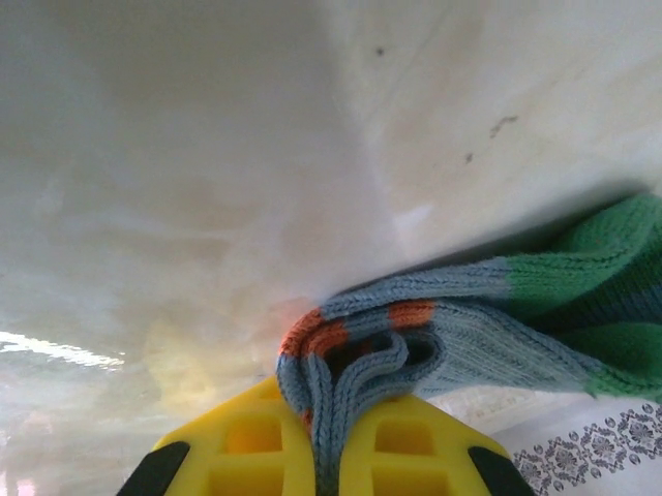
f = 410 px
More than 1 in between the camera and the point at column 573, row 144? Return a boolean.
true

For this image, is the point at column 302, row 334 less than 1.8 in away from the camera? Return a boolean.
false

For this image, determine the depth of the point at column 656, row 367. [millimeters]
83 mm

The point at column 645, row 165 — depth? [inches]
2.9 in

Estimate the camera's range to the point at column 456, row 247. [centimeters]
7.7 cm

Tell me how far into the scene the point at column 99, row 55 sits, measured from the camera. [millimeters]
32 mm

